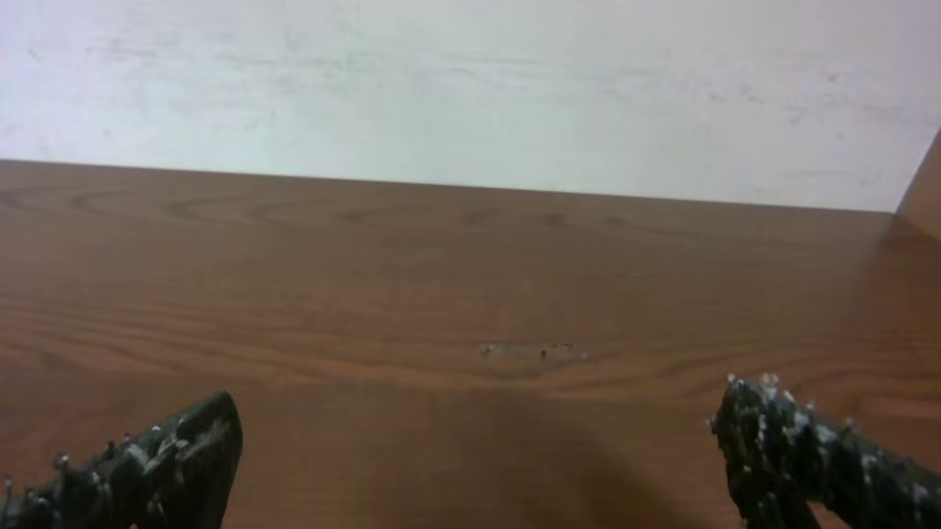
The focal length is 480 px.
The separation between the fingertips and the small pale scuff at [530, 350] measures 10.8 inches.
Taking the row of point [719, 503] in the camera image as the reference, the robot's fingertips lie above it.
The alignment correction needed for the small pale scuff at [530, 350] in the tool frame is 1.9 inches right and 5.5 inches down.
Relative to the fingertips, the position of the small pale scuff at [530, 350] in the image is higher.
